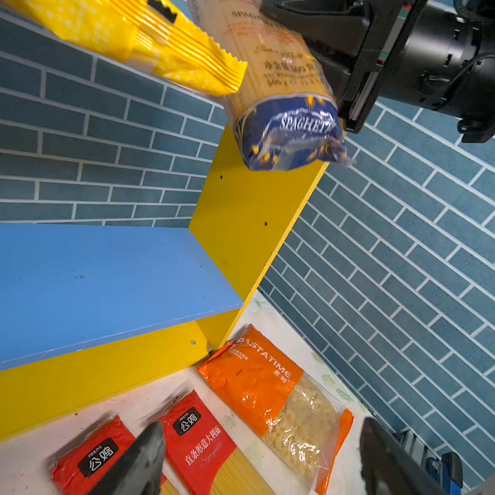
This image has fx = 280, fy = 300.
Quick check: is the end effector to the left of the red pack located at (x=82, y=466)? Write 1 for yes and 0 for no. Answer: 0
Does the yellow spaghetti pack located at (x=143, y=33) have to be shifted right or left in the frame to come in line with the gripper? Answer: right
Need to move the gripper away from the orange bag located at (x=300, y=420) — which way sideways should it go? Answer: left
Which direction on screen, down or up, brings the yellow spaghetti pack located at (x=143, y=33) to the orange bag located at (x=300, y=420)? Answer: down
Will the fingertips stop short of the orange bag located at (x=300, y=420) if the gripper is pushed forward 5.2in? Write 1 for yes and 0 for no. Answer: 1
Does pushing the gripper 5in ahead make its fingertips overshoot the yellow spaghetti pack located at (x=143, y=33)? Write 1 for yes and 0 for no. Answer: 1
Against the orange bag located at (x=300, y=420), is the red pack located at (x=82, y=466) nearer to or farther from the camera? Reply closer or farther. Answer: closer
